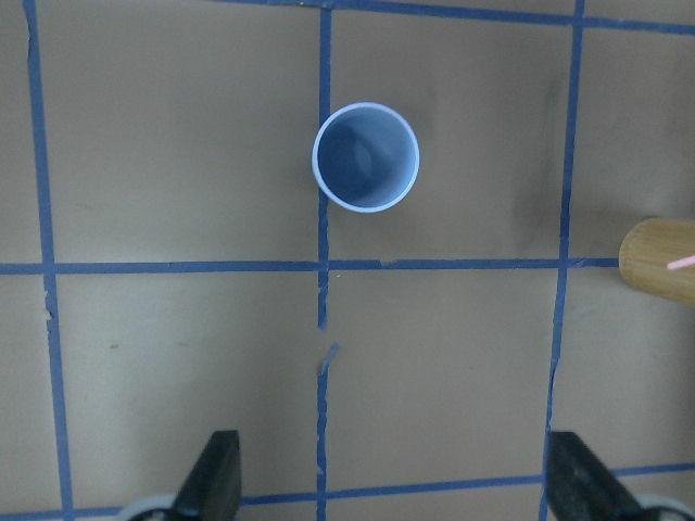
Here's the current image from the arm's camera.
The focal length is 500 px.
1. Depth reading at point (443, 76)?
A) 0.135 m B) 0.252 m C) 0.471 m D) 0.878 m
C
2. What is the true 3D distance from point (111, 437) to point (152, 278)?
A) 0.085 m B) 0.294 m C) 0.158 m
C
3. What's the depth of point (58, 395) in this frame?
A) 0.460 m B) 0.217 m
A
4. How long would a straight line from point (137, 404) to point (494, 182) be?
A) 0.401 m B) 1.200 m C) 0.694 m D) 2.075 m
A
